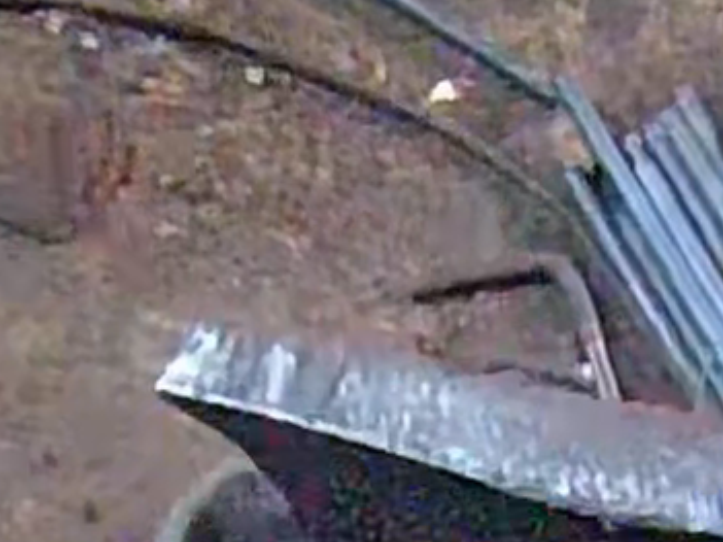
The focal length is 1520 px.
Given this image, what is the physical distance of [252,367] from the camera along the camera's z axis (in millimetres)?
595

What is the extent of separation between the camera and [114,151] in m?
1.05

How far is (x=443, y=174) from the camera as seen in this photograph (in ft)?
3.38

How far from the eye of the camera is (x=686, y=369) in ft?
3.06

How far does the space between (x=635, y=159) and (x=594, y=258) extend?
0.265 feet

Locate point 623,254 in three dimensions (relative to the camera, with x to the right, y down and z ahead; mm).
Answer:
(171, -11, 985)

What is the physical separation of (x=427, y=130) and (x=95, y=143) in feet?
0.72

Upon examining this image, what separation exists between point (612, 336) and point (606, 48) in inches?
9.28

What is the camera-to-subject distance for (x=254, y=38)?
109.1cm

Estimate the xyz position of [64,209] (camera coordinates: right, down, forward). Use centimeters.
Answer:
(-19.1, -4.0, 102.3)

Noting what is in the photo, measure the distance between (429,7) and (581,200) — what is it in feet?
0.64

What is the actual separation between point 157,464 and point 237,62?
29.9 centimetres

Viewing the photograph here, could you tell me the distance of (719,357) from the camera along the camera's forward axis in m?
0.94

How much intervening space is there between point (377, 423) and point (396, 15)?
1.890 feet

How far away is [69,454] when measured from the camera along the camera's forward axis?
0.93 m

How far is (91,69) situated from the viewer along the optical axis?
3.518 ft

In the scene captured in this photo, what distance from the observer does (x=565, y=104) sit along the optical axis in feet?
3.45

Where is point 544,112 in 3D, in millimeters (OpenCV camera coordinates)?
(127, -110, 1051)
